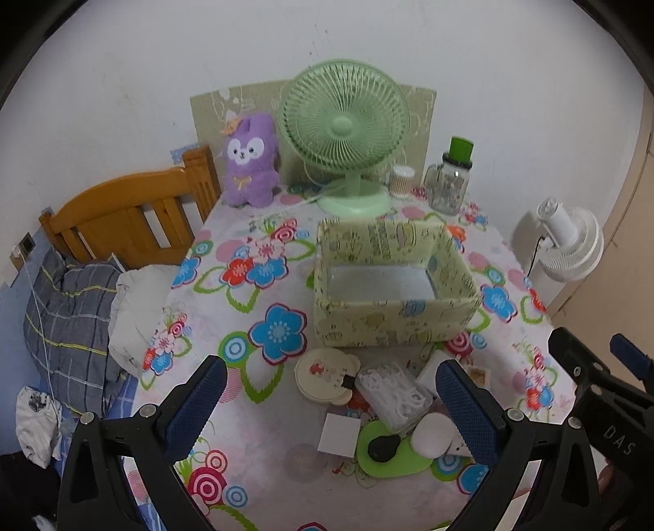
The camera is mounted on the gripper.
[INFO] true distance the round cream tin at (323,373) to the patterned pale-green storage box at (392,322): 10.5 cm
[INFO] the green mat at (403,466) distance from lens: 21.6 cm
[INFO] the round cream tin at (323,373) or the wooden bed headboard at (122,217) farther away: the wooden bed headboard
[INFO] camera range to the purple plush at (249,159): 48.0 cm
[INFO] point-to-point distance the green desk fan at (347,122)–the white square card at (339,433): 41.6 cm
